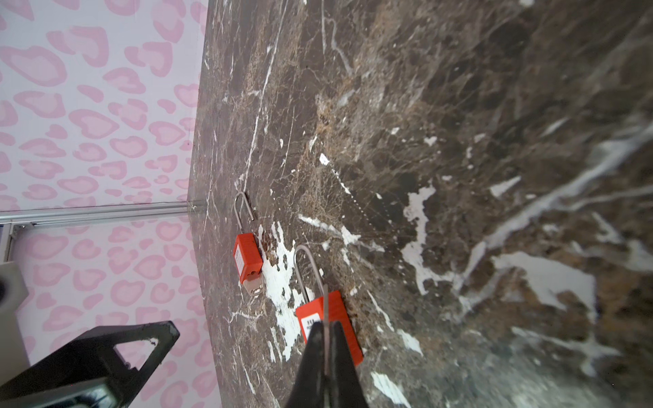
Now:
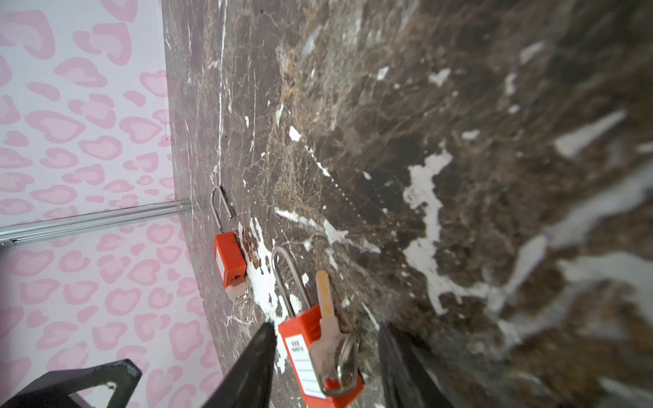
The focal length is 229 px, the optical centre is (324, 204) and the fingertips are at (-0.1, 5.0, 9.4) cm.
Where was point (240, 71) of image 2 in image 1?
[280, 104]
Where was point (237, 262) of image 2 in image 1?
[255, 259]
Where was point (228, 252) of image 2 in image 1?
[248, 249]
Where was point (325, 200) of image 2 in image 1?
[344, 211]
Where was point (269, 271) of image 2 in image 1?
[285, 268]
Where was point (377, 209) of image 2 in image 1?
[384, 220]
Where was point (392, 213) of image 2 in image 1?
[395, 223]
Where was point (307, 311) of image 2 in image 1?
[324, 295]
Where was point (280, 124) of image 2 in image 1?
[312, 150]
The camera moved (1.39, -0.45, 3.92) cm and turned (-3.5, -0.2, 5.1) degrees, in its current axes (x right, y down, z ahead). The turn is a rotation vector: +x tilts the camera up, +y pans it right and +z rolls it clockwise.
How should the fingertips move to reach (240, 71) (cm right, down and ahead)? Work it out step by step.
Same point in image 1: (280, 104)
Lens distortion: small
Corrected for the turn = (280, 104) rotated by (3.5, 0.2, -5.1) degrees = (270, 91)
Parallax in x = 270 - 240 = 30 px
Pixels from centre = 270 - 324 = -54 px
Depth = (focal length × move right - pixels from centre × move ahead) / parallax = (229 × 1.39 - (-54) × 3.92) / 30 = (318.31 - (-211.68)) / 30 = 529.99 / 30 = 17.7 cm
Right of the camera ≈ -6.5 cm
Down from the camera ≈ -9.6 cm
From the fingertips = (right, down, depth) - fingertips = (-6.5, -9.6, 17.7) - (-0.1, 5.0, 9.4) = (-6.4, -14.6, 8.3) cm
Between the fingers? no
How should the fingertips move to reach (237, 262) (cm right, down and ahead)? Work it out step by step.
Same point in image 1: (255, 259)
Lens distortion: small
Corrected for the turn = (255, 259) rotated by (3.5, 0.2, -5.1) degrees = (261, 250)
Parallax in x = 261 - 237 = 24 px
Pixels from centre = 261 - 324 = -63 px
Depth = (focal length × move right - pixels from centre × move ahead) / parallax = (229 × 1.39 - (-63) × 3.92) / 24 = (318.31 - (-246.96)) / 24 = 565.27 / 24 = 23.6 cm
Right of the camera ≈ -8.9 cm
Down from the camera ≈ 5.5 cm
From the fingertips = (right, down, depth) - fingertips = (-8.9, 5.5, 23.6) - (-0.1, 5.0, 9.4) = (-8.8, 0.5, 14.2) cm
Between the fingers? no
